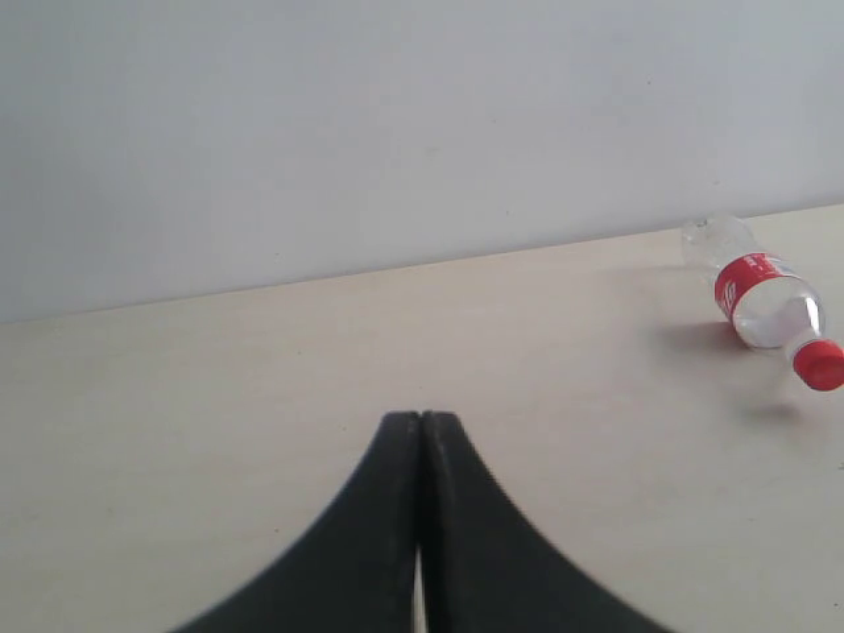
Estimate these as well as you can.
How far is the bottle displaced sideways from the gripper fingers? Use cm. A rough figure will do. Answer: Roughly 25 cm to the right for the bottle.
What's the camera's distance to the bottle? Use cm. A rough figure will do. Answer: Around 48 cm.
